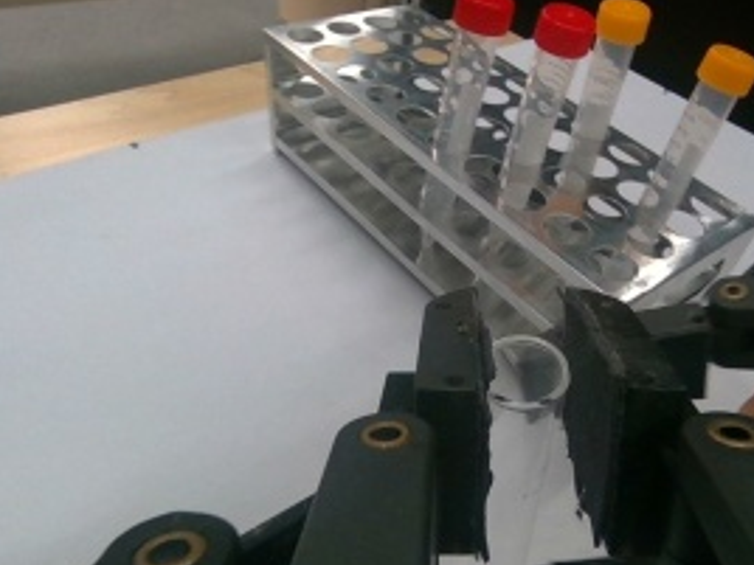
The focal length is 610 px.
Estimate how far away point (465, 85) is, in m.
0.240
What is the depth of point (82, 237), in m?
0.295
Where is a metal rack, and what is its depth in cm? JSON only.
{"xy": [355, 66], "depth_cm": 30.4}
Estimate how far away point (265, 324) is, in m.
0.276
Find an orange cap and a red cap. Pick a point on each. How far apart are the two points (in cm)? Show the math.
Orange cap: at (730, 68), depth: about 22.8 cm
Red cap: at (564, 35), depth: about 21.4 cm
Difference in the image plane: about 6.5 cm
Depth difference = 22.8 - 21.4 = 1.4 cm
Distance = sqrt(difference in the image plane^2 + depth difference^2) = sqrt(6.5^2 + 1.4^2) = 6.6 cm
